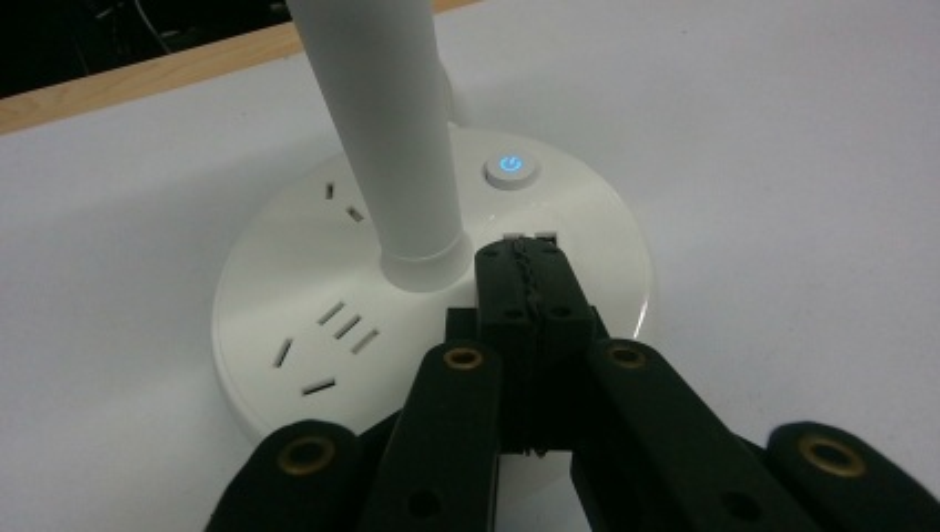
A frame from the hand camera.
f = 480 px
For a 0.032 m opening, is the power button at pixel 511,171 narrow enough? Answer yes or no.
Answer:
Yes.
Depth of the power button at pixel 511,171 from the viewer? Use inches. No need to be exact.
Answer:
6
